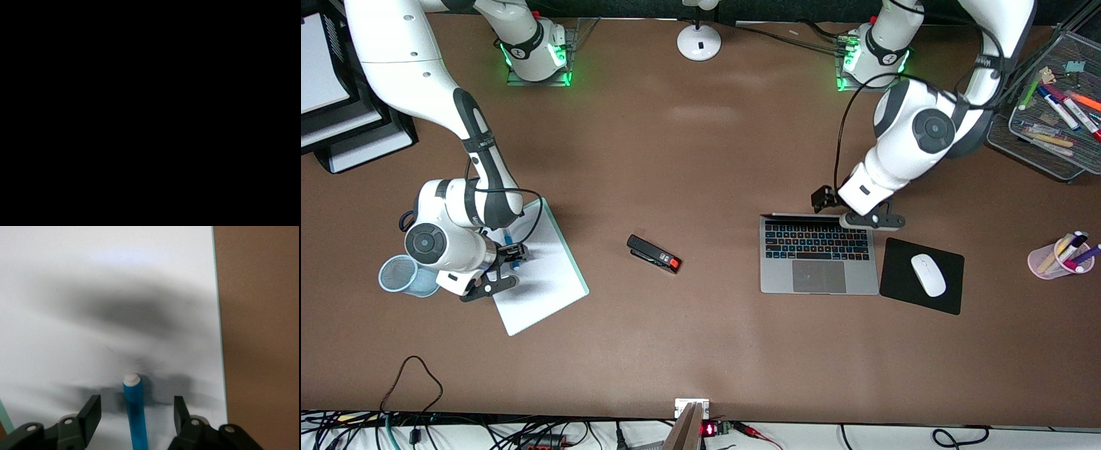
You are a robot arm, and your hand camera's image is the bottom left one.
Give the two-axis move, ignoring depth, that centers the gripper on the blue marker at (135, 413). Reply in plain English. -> Just 0.3 cm left and 0.7 cm down.
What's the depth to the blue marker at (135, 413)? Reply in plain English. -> Somewhere near 16.2 cm.
